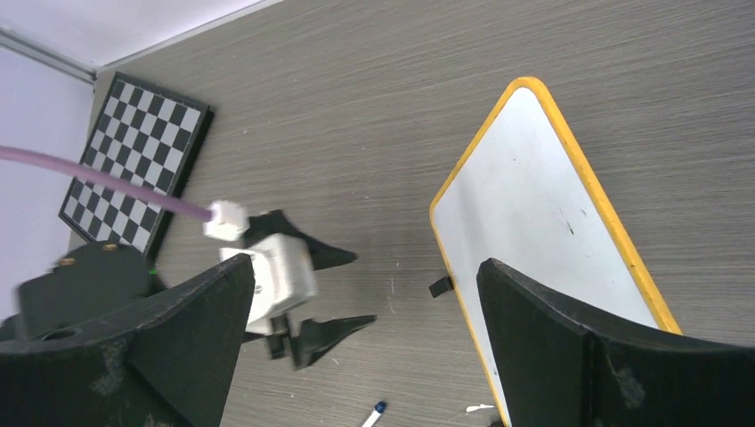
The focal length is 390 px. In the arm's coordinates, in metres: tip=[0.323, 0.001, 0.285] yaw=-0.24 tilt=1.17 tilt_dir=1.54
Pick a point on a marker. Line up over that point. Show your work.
Marker: pixel (378, 409)
Where the gripper would land: (490, 295)
Offset right in the picture ≈ -0.125 m
Offset up in the picture ≈ -0.117 m
Picture right, in the arm's axes = (cos(yaw), sin(yaw)) = (cos(-0.24), sin(-0.24)) = (0.971, -0.238)
Picture up, in the arm's axes = (-sin(yaw), cos(yaw)) = (0.238, 0.971)
Move = offset right × picture right + offset up × picture up = -0.125 × (0.971, -0.238) + (-0.117) × (0.238, 0.971) = (-0.149, -0.084) m
New position = tip + move = (0.323, 0.001) + (-0.149, -0.084) = (0.174, -0.083) m
Distance to move = √((-0.149)² + (-0.084)²) = 0.171 m
Already lined up (within 0.02 m)? 0.171 ≥ 0.02, so no
